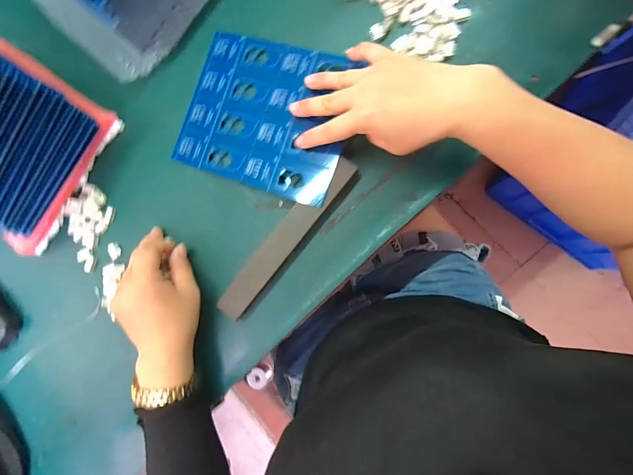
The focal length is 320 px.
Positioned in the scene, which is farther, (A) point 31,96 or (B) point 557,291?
(B) point 557,291

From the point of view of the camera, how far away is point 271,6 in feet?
1.22

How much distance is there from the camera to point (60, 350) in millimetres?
391

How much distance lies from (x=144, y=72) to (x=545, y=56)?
442 mm

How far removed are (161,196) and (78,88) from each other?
0.17 m

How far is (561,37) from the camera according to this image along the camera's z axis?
1.080 ft

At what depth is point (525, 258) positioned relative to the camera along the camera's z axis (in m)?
1.07

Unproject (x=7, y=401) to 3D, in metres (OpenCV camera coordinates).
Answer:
(-0.378, 0.201, 0.393)

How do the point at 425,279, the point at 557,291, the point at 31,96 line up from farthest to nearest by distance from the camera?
the point at 557,291
the point at 425,279
the point at 31,96

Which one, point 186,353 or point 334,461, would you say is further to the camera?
point 186,353

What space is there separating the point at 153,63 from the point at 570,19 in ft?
1.50

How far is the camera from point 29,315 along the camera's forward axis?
401 mm

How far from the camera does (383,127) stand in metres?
0.29

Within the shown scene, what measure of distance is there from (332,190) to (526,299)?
100.9 cm

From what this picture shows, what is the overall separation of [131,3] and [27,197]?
0.24m

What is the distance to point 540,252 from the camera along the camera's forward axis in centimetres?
106.8

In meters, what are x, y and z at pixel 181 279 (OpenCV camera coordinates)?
(-0.140, 0.043, 0.331)

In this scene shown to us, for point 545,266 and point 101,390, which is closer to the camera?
point 101,390

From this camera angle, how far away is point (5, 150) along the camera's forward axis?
309mm

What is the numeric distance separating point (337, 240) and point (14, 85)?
1.086ft

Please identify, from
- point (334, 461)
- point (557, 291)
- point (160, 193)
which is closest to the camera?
point (334, 461)

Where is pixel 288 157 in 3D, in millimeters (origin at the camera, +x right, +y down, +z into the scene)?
(-30, -86, 342)

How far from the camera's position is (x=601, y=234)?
273 millimetres
